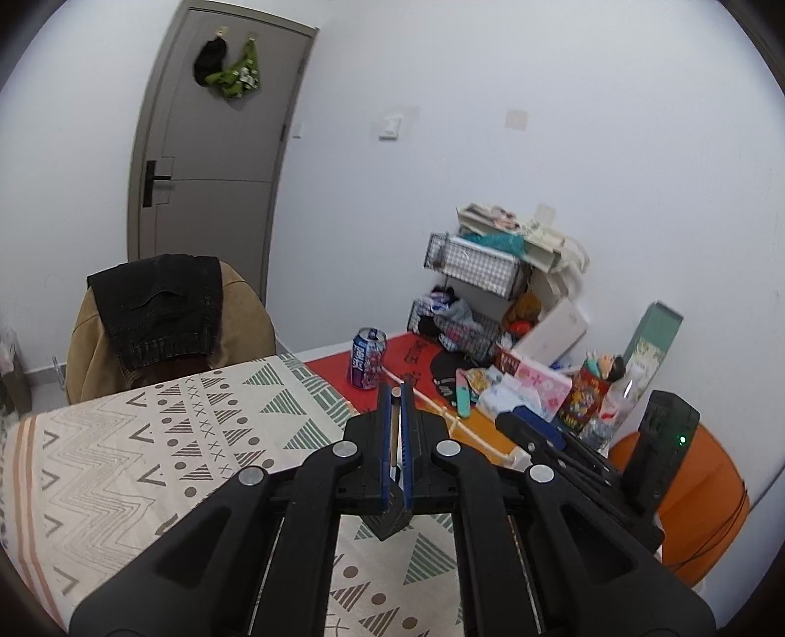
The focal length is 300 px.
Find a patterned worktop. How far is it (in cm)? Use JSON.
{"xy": [147, 441], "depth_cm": 30.6}
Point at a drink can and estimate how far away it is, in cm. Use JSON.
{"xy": [366, 357], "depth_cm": 55.0}
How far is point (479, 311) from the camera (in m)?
0.87
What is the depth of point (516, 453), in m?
0.41
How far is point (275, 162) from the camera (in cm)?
150.9
